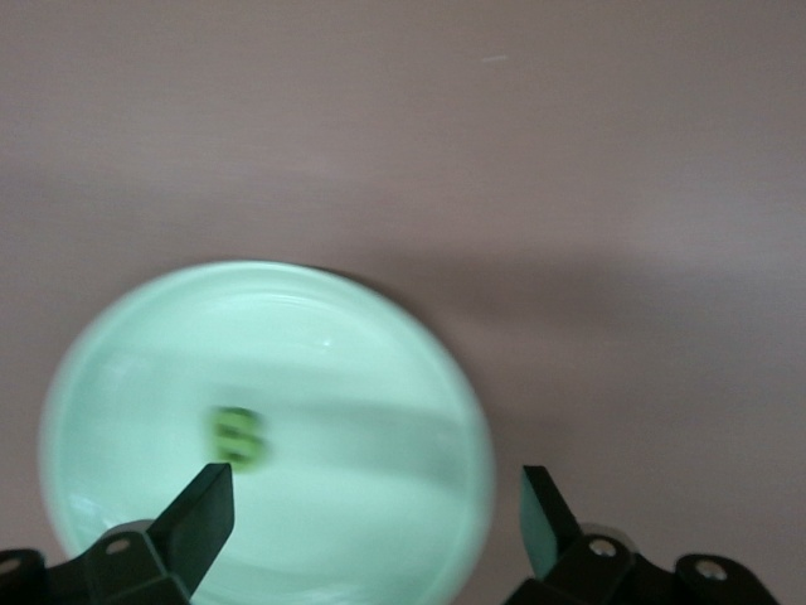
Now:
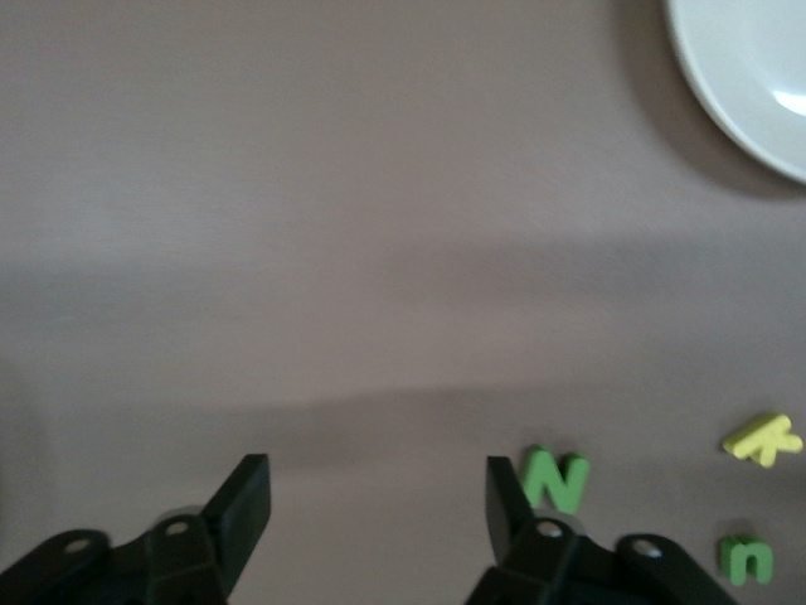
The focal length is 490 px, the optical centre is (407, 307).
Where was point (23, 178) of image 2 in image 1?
[618, 201]
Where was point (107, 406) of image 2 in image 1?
[622, 434]
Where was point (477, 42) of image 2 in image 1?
out of view
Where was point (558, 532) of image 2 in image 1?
on the gripper
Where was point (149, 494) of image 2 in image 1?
[630, 525]
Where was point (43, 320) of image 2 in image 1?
[590, 341]
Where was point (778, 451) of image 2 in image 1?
out of view
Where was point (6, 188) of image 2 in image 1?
[600, 208]
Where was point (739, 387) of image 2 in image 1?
out of view
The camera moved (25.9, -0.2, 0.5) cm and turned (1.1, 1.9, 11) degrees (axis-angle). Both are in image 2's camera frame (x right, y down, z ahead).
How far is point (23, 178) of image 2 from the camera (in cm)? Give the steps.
In image 1: (618, 201)
Lens distortion: small
With the camera's turn undone = (618, 201) rotated by (-1.1, -1.9, -11) degrees = (576, 176)
Parallax in x = 576 − 23 = 553 px
Pixels from centre = 576 − 407 = 169 px
Depth = (focal length × move right − pixels from centre × move ahead) / parallax = (490 × 25.9 − 169 × 0.5) / 553 = (12691 − 84.5) / 553 = 12606.5 / 553 = 22.8 cm
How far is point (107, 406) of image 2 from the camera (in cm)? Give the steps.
In image 1: (622, 434)
Lens distortion: small
With the camera's turn undone = (622, 434) rotated by (-1.1, -1.9, -11) degrees = (625, 401)
Parallax in x = 625 − 107 = 518 px
Pixels from centre = 625 − 407 = 218 px
Depth = (focal length × move right − pixels from centre × move ahead) / parallax = (490 × 25.9 − 218 × 0.5) / 518 = (12691 − 109) / 518 = 12582 / 518 = 24.3 cm
